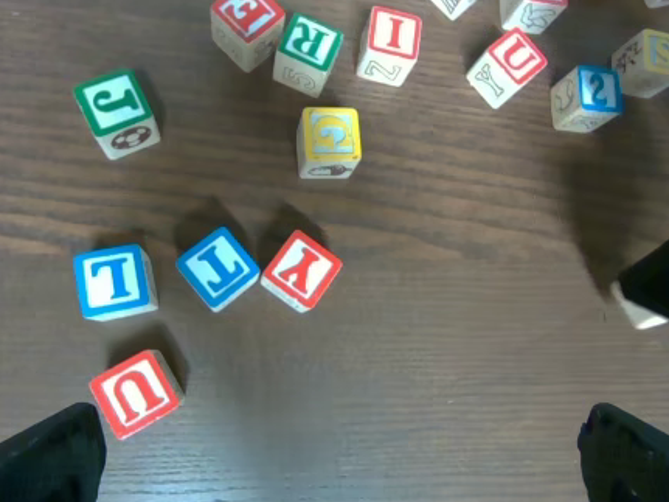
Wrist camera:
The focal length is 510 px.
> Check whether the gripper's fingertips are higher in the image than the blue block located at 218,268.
no
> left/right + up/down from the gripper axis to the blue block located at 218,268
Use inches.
left: 2.3 inches; down: 1.6 inches
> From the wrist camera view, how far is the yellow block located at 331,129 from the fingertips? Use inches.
approximately 7.9 inches
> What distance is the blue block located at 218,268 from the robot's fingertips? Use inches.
approximately 6.4 inches
